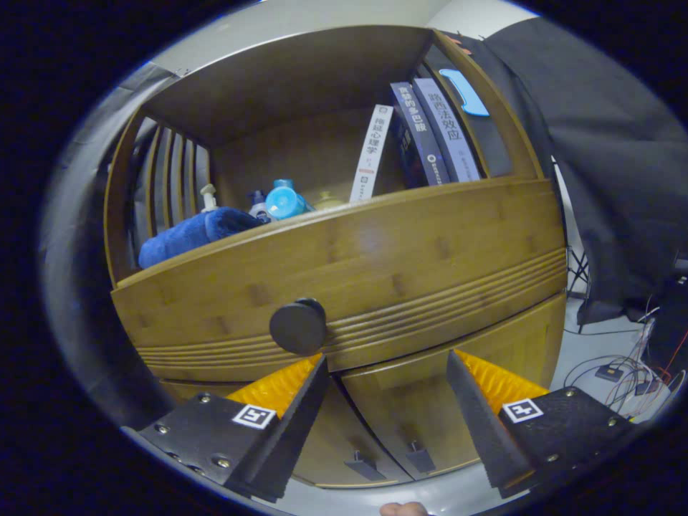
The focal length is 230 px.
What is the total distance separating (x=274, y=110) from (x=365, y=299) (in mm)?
558

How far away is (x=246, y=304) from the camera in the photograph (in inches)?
6.74

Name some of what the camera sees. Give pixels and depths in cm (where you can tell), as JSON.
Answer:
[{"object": "folded blue towel", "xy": [193, 235], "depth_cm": 24.7}, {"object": "drawer", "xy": [383, 265], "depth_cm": 16.7}, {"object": "pump bottle", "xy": [208, 196], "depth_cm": 44.8}, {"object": "blue bottle", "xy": [284, 201]}]

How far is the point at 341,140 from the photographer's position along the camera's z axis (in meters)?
0.518

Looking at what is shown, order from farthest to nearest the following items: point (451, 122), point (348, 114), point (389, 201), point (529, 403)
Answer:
point (348, 114) > point (451, 122) > point (389, 201) > point (529, 403)

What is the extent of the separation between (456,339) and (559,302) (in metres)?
0.133

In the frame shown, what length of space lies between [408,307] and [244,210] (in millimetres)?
511

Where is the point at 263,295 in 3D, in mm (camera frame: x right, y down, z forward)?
(-63, 32, 171)

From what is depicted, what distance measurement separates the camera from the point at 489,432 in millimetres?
50

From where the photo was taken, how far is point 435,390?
0.575 ft

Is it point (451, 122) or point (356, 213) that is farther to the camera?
point (451, 122)

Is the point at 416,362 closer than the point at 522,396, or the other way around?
the point at 522,396

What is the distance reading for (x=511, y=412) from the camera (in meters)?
0.051

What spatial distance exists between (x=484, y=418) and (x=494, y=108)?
335mm

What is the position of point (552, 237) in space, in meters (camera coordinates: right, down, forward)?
(0.203, -0.027, 0.164)

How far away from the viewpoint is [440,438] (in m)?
0.187

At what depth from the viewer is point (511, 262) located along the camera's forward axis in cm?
16.6

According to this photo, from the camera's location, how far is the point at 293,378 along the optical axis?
11.3cm
